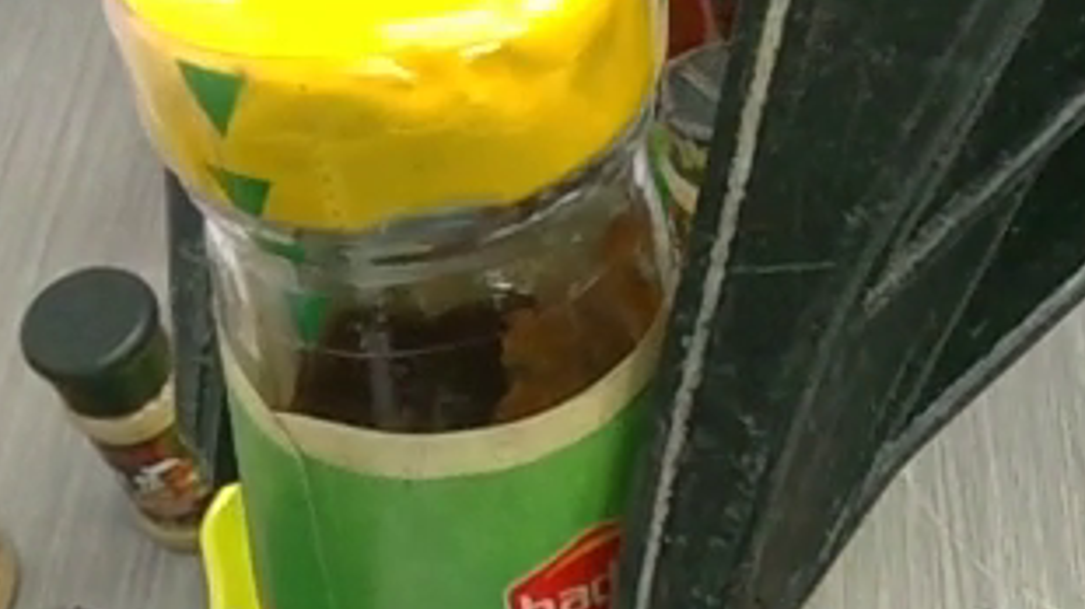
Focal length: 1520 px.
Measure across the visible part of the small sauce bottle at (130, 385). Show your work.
Physical size ≈ 8.5 cm
Edges: (58, 282), (209, 497)
Size in the image = √((209 - 58)² + (497 - 282)²) = 263 px
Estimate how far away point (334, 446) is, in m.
0.101
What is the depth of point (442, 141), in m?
0.081
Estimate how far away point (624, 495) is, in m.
0.108
